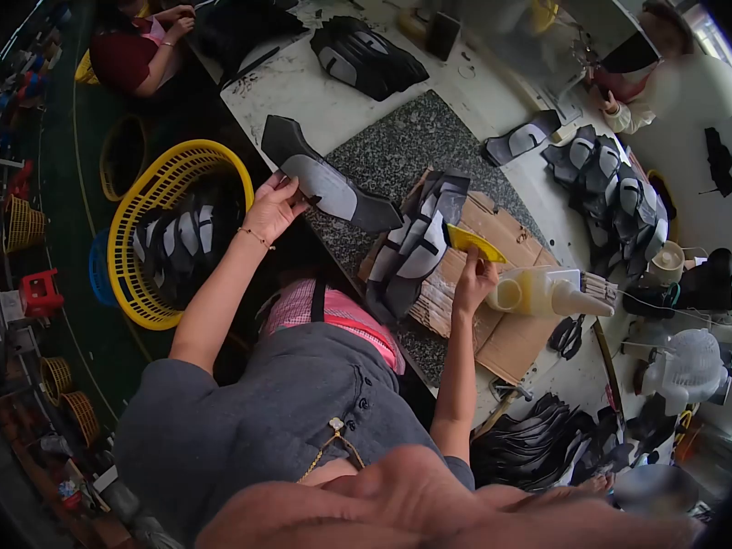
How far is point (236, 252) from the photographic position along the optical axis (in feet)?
1.189

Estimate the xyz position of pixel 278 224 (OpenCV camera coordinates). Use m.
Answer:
(-0.132, -0.076, 0.407)

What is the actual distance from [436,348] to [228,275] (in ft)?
1.473

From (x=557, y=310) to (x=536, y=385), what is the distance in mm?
284

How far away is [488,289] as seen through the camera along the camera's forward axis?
441 mm

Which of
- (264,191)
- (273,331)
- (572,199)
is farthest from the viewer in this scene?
(572,199)

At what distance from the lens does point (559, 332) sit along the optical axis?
575 millimetres

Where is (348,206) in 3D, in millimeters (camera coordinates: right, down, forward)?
(-28, -109, 445)

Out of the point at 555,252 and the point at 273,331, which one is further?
the point at 555,252

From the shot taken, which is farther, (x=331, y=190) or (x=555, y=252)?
(x=555, y=252)

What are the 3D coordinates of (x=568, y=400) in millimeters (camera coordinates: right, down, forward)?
(583, 360, 589)

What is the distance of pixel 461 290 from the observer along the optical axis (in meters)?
0.451

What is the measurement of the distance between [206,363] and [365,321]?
0.280 meters

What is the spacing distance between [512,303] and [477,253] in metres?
0.171

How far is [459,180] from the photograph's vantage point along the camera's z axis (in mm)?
549

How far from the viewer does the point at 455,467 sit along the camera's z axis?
0.900 ft

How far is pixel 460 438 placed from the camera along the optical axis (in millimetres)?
354

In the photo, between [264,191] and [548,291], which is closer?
[264,191]

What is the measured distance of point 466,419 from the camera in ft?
1.263

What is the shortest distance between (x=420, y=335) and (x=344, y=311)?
0.633ft

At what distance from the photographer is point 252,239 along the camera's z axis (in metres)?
0.374

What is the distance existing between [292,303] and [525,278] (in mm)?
477

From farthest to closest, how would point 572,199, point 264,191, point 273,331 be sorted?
point 572,199 > point 273,331 > point 264,191
